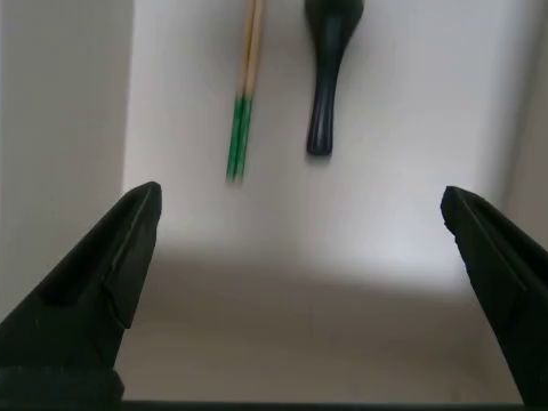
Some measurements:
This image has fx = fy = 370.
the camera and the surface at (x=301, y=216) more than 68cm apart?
No.

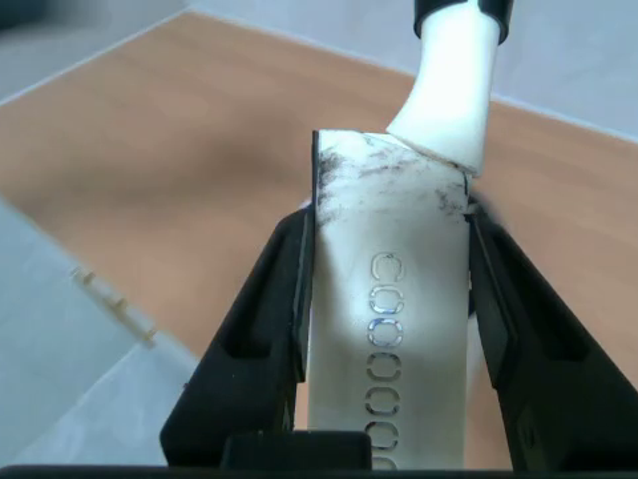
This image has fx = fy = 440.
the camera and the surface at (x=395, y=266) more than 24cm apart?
No.

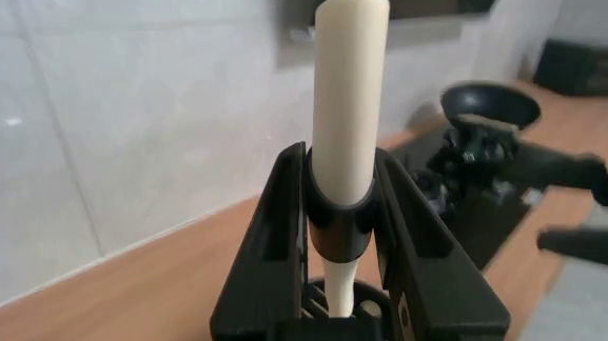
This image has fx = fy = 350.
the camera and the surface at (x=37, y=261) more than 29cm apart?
Yes.

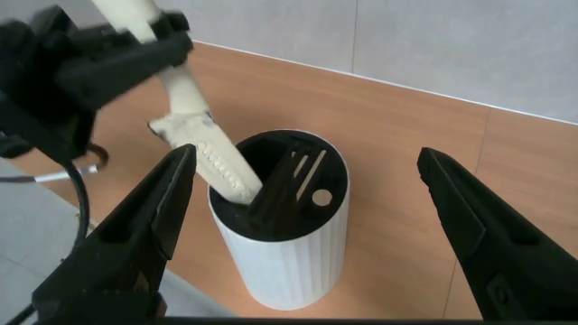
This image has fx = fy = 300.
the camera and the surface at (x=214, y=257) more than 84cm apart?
No.

